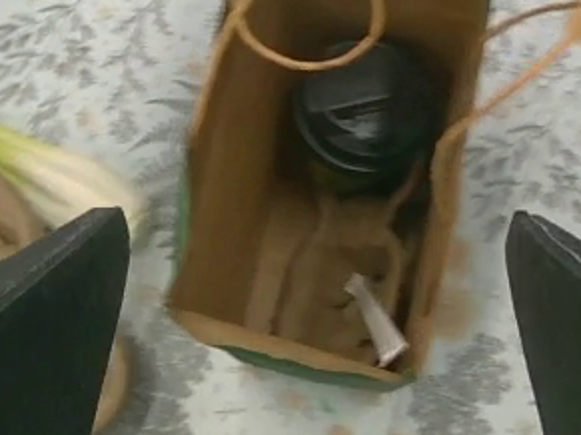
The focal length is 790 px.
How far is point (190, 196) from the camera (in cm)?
35.4
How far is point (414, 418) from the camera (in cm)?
54.0
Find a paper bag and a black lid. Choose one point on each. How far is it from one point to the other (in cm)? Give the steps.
Paper bag: pixel (248, 206), depth: about 47.9 cm
Black lid: pixel (368, 116), depth: about 46.1 cm
Gap across the image: about 9.0 cm
Depth gap = 47.9 - 46.1 = 1.8 cm
Straight-line distance = sqrt(gap across the image^2 + depth gap^2) = sqrt(9.0^2 + 1.8^2) = 9.2 cm
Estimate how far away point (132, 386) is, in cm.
55.7
